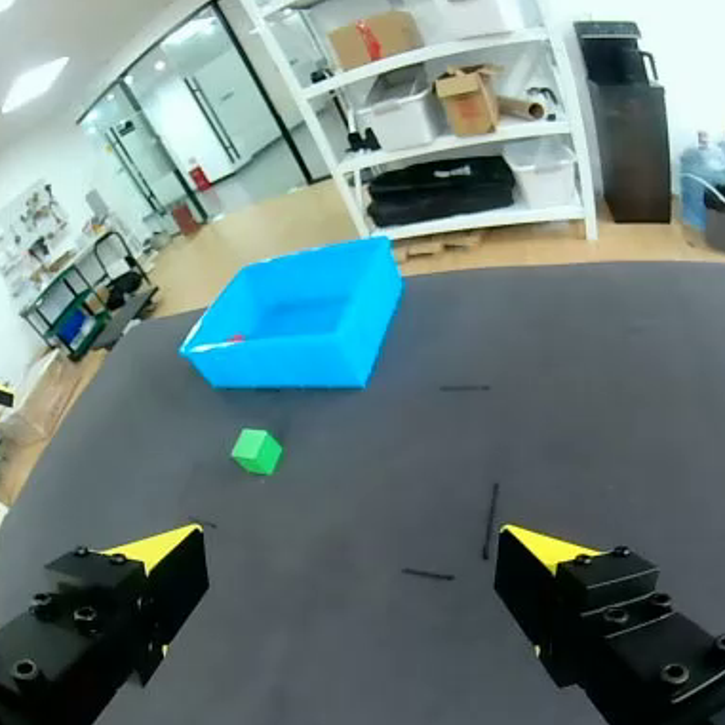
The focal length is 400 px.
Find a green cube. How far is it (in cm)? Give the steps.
Pixel: (254, 450)
Edge pixels: (235, 440), (278, 461)
Size in pixels = sqrt((278 - 235)^2 + (461 - 440)^2) = 48 px
Real size: about 4.5 cm
Depth = focal length * real size / size in pixels = 400 * 4.5 / 48 = 37.5 cm
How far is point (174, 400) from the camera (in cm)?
51.4
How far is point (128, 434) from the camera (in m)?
0.51
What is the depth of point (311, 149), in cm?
322.2
